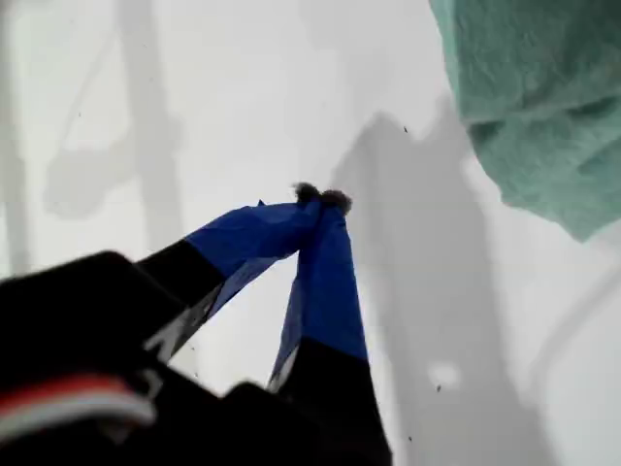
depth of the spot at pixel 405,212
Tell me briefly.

Approximately 21.4 centimetres.

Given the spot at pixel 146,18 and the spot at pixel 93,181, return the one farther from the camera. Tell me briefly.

It would be the spot at pixel 93,181.

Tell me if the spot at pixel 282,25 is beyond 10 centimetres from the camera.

yes

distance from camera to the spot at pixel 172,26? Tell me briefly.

It's about 25.5 centimetres away.

